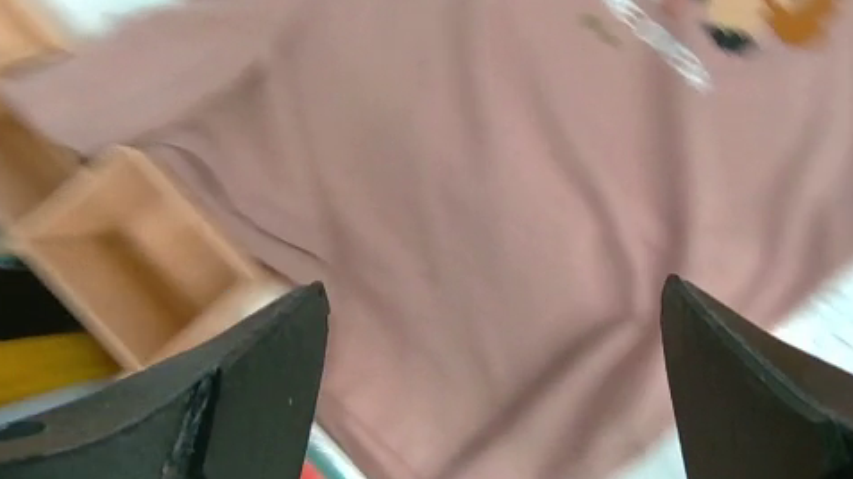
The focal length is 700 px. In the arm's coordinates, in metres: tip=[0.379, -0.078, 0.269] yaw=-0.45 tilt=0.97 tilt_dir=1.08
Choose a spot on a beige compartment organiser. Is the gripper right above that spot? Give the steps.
Beige compartment organiser: pixel (108, 233)
Where the gripper would land: (468, 283)
Offset right in the image ≈ -0.195 m
Offset up in the image ≈ 0.027 m
Image right, in the arm's axes = (cos(yaw), sin(yaw)) = (cos(-0.45), sin(-0.45)) = (0.900, -0.435)
Image up, in the arm's axes = (-sin(yaw), cos(yaw)) = (0.435, 0.900)
Move = offset right × image right + offset up × image up = -0.195 × (0.900, -0.435) + 0.027 × (0.435, 0.900) = (-0.164, 0.109) m
New position = tip + move = (0.379, -0.078) + (-0.164, 0.109) = (0.215, 0.031) m
Distance to move = √((-0.164)² + 0.109²) = 0.197 m
Lined up (within 0.02 m)? 0.197 ≥ 0.02, so no
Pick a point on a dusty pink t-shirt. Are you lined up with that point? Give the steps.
Dusty pink t-shirt: pixel (549, 45)
Where the gripper would land: (468, 283)
Offset right in the image ≈ 0.048 m
Offset up in the image ≈ 0.141 m
Image right, in the arm's axes = (cos(yaw), sin(yaw)) = (cos(-0.45), sin(-0.45)) = (0.900, -0.435)
Image up, in the arm's axes = (-sin(yaw), cos(yaw)) = (0.435, 0.900)
Move = offset right × image right + offset up × image up = 0.048 × (0.900, -0.435) + 0.141 × (0.435, 0.900) = (0.105, 0.106) m
New position = tip + move = (0.379, -0.078) + (0.105, 0.106) = (0.484, 0.028) m
Distance to move = √(0.105² + 0.106²) = 0.149 m
Lined up (within 0.02 m)? 0.149 ≥ 0.02, so no
